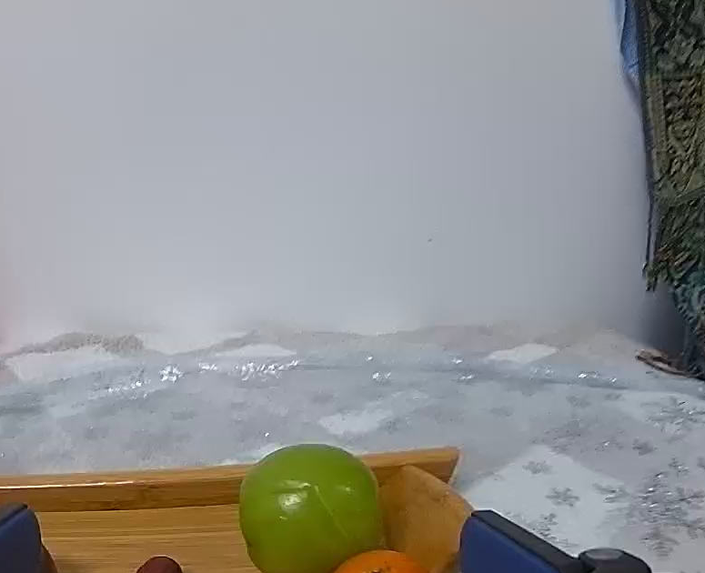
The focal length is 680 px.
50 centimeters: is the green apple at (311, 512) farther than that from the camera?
No

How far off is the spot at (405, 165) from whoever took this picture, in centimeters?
Approx. 63.9 centimeters

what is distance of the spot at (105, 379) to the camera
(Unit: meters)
Approx. 0.494 meters

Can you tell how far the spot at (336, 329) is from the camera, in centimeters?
Approx. 67.6 centimeters

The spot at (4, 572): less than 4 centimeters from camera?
No

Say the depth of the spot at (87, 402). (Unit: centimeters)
Approx. 45.9 centimeters

